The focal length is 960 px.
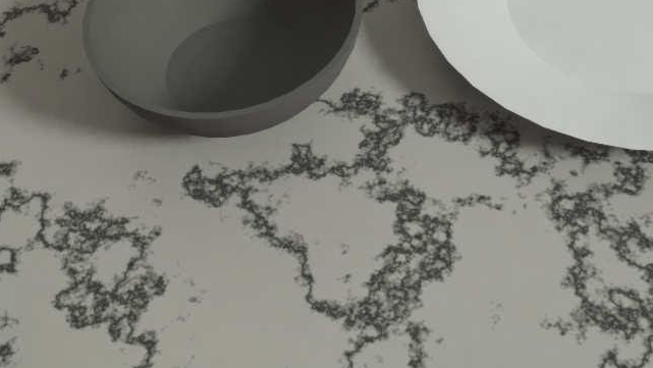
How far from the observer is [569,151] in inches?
15.81

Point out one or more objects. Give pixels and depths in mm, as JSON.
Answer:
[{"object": "bowl", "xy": [224, 25], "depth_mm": 453}]

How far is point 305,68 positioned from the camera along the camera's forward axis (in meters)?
0.433

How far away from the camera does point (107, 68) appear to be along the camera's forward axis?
1.336ft

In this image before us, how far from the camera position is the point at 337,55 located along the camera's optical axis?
385 mm

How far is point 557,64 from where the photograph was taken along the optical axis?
0.424 m

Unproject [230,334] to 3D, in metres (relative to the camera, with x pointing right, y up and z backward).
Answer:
(-0.036, -0.057, -0.364)

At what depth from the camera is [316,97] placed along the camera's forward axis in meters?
0.391

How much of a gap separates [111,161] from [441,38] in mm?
154

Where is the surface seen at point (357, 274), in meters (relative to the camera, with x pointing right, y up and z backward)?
(0.012, -0.036, -0.375)

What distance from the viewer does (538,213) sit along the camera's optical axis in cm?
38.5

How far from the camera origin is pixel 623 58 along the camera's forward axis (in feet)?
1.389
